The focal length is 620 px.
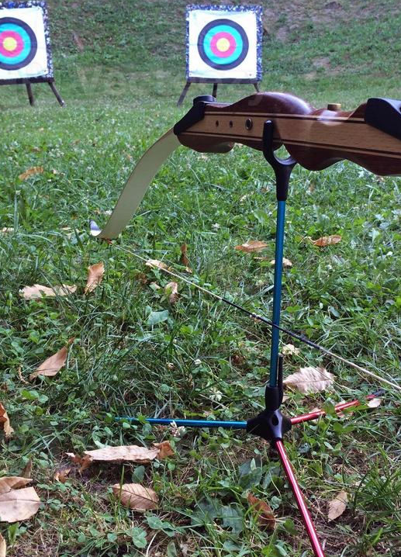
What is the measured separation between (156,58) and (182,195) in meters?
10.1

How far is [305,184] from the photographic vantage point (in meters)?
2.75

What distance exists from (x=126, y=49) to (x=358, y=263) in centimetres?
1137

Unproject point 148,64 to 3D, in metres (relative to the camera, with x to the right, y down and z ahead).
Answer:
(-0.97, -4.00, 11.54)

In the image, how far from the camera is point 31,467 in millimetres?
1085

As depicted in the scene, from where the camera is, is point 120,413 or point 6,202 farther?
point 6,202

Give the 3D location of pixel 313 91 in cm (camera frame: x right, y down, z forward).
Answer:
(177, -293, 966)

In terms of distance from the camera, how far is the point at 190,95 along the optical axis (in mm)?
9671

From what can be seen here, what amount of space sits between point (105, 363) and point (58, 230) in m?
0.86

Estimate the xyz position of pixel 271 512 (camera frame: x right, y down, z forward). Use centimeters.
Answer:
(12, 38, 101)

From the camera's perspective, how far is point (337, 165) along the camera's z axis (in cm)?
306

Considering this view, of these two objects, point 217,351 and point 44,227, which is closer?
point 217,351

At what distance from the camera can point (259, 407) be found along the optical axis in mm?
1261

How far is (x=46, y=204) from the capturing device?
7.58ft

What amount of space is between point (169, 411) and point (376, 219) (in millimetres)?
1331

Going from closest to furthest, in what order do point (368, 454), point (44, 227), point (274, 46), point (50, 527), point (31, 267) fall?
point (50, 527)
point (368, 454)
point (31, 267)
point (44, 227)
point (274, 46)

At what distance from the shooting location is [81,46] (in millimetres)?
12148

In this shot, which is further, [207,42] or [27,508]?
[207,42]

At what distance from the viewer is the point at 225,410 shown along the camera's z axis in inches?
48.9

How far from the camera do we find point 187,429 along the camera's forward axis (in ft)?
3.96

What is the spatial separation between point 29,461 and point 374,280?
1.07 meters

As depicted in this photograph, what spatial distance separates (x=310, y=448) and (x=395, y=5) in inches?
534

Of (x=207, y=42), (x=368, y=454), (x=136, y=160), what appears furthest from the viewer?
(x=207, y=42)
